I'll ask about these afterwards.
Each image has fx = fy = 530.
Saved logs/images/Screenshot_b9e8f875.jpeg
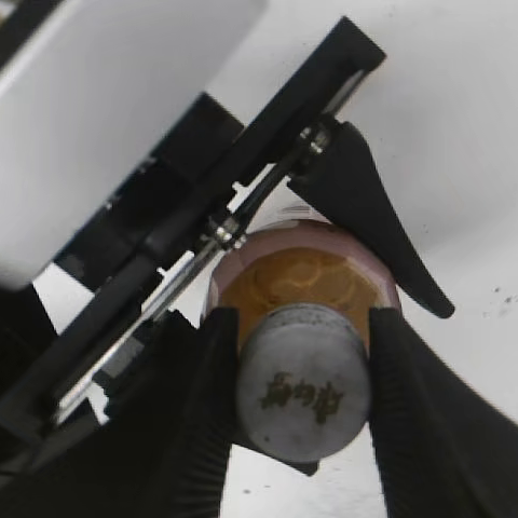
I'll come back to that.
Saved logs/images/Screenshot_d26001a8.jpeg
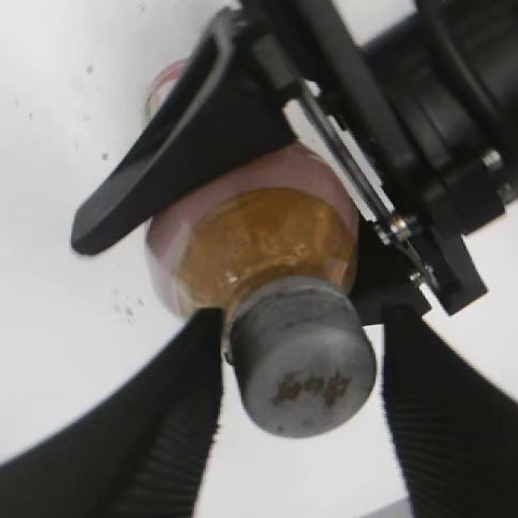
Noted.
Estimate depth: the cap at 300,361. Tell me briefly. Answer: Looks like 0.104 m.
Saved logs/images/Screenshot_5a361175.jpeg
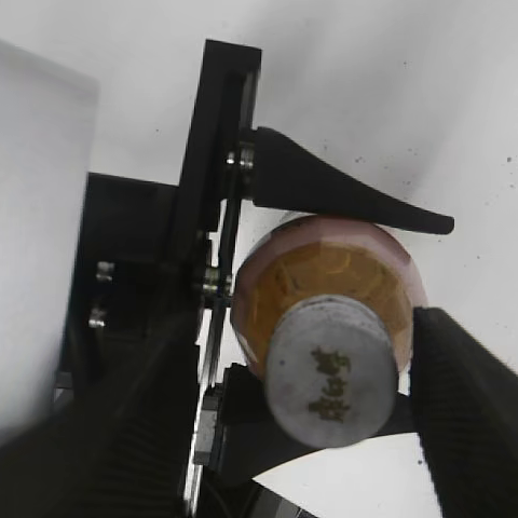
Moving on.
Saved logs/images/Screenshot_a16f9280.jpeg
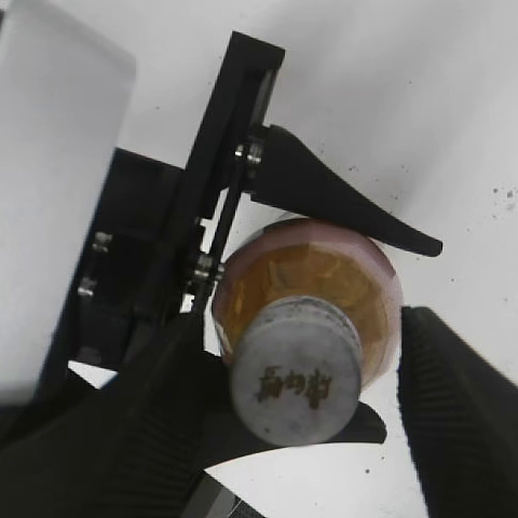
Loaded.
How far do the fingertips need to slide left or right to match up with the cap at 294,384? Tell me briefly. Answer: From here, 0.003 m to the left.
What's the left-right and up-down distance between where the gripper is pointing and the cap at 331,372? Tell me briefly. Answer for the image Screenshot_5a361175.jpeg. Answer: 0.005 m to the right and 0.001 m down, then it's aligned.
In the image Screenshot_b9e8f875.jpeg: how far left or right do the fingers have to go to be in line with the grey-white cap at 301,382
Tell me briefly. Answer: Looks like 0.001 m to the left.
